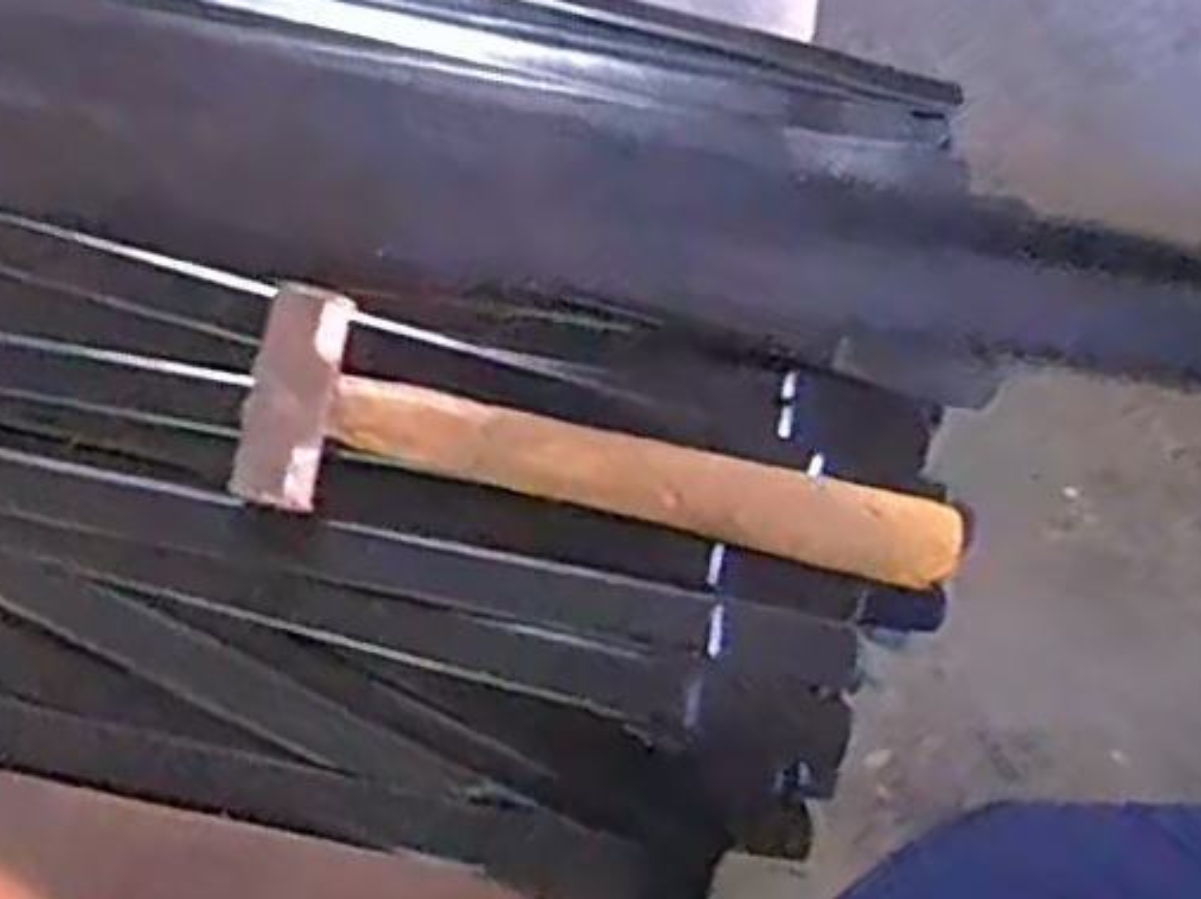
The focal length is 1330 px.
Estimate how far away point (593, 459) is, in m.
0.59
